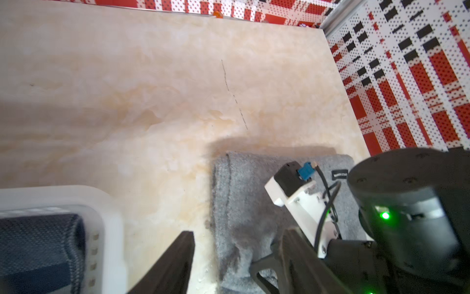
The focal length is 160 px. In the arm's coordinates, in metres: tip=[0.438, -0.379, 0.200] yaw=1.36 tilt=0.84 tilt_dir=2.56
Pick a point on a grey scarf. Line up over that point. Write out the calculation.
Grey scarf: at (241, 198)
Where the gripper would land: (192, 214)
Gap right in the picture ≈ 0.069 m
Gap up in the picture ≈ 0.021 m
Picture right, in the arm's axes = (cos(yaw), sin(yaw)) = (cos(1.36), sin(1.36)) = (0.209, 0.978)
Picture up, in the arm's axes = (-sin(yaw), cos(yaw)) = (-0.978, 0.209)
Move = gap right · picture right + gap up · picture up = 0.069 · (0.209, 0.978) + 0.021 · (-0.978, 0.209) = (-0.006, 0.072) m
Target = tip + move = (0.438, -0.379) + (-0.006, 0.072) = (0.432, -0.307) m
Distance to move = √((-0.006)² + 0.072²) = 0.072 m
Lined up already (within 0.02 m)? 0.072 ≥ 0.02, so no
